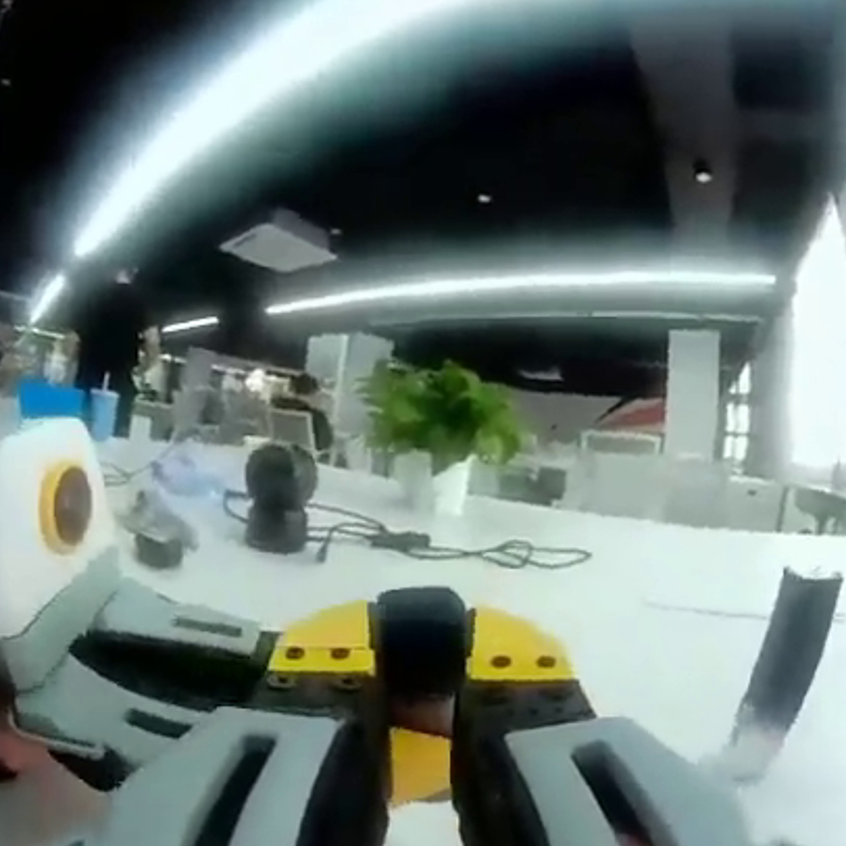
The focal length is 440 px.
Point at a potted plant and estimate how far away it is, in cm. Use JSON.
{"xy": [442, 415], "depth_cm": 83.4}
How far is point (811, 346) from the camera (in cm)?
254.2
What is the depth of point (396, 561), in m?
0.53
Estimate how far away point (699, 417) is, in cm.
409.3
